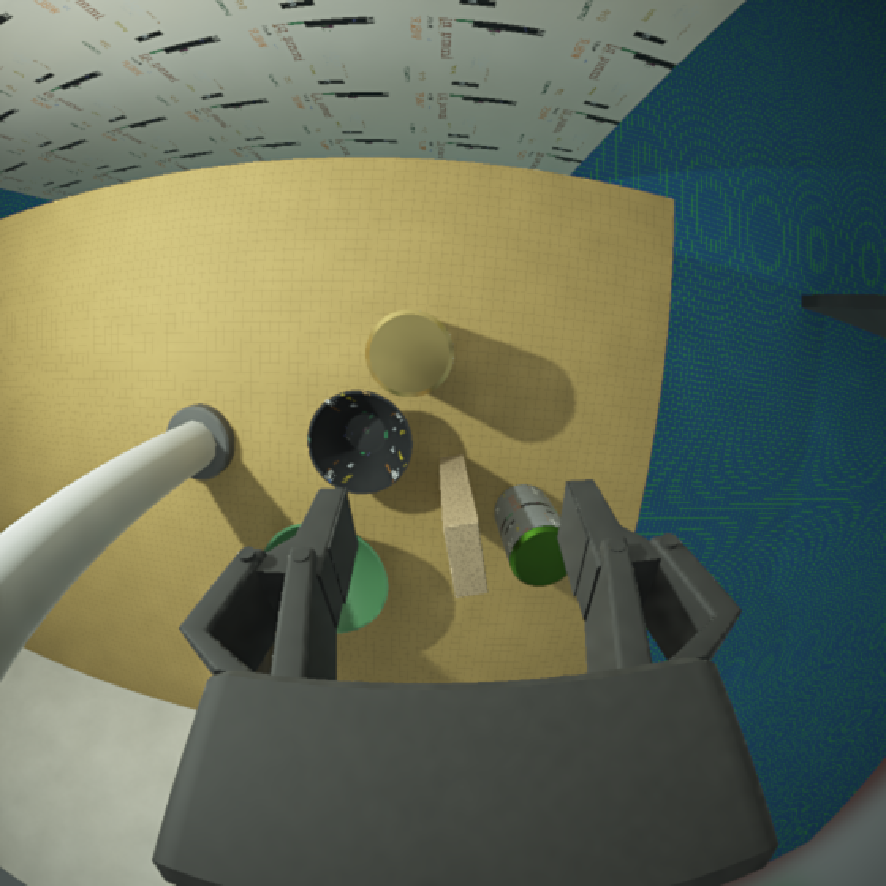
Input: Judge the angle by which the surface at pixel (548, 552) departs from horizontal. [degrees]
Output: approximately 0 degrees
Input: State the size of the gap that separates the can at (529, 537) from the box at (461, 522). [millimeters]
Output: approximately 27 mm
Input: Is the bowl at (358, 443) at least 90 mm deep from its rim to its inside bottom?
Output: nope
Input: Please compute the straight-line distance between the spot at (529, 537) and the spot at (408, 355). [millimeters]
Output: approximately 191 mm
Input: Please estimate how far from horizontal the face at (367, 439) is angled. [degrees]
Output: approximately 0 degrees
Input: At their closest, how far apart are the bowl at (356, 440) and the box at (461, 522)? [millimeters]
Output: approximately 32 mm
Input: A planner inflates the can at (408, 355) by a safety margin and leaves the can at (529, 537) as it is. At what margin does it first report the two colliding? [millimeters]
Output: approximately 151 mm
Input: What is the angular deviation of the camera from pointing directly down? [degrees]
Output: approximately 14 degrees
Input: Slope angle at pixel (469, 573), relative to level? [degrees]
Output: approximately 0 degrees
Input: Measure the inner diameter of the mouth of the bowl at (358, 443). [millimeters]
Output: approximately 101 mm
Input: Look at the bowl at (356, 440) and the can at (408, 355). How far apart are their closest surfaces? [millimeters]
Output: approximately 14 mm
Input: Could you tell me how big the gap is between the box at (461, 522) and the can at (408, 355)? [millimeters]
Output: approximately 86 mm
